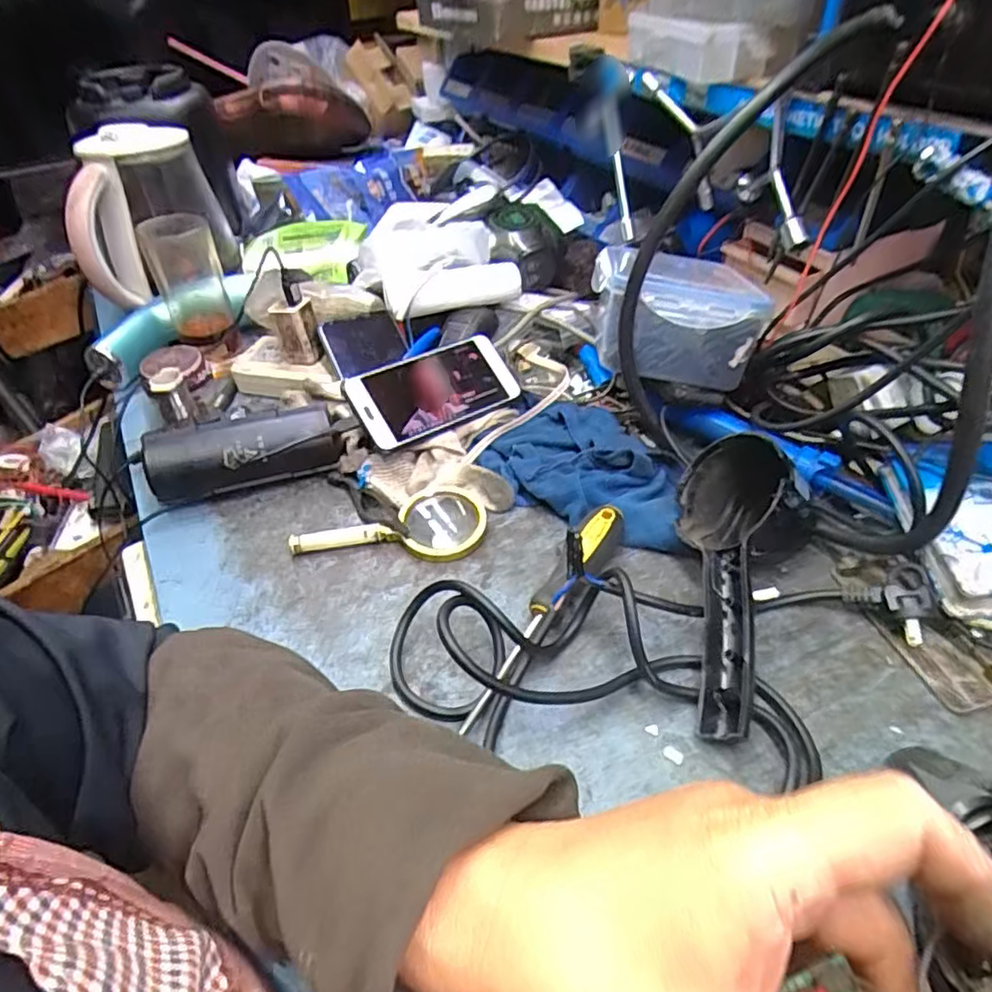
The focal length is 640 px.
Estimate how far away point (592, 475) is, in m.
0.517
